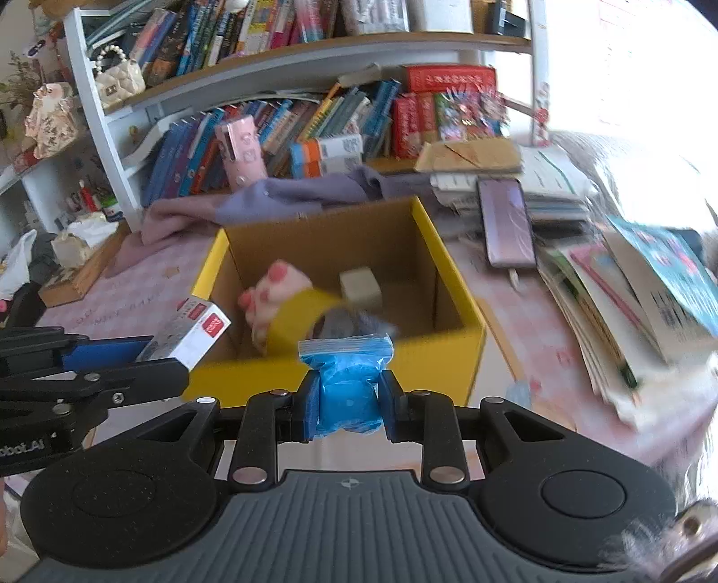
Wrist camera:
sensor-to-yellow box at (453, 287) distance - 269 millimetres.
proximity winner the surface at (282, 249) vs the blue bag at (346, 381) - The blue bag at (346, 381).
d(the yellow box at (453, 287), the surface at (383, 243)) - 158 millimetres.
